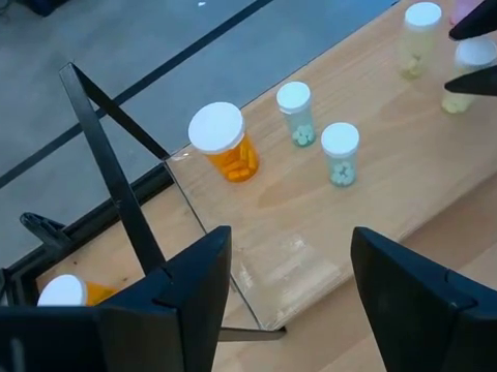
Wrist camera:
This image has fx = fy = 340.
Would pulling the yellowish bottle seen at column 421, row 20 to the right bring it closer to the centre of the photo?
No.
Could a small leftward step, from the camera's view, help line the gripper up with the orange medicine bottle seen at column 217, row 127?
Yes.
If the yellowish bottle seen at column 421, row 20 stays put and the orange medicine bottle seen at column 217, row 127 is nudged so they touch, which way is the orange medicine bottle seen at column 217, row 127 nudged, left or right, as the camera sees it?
Right.
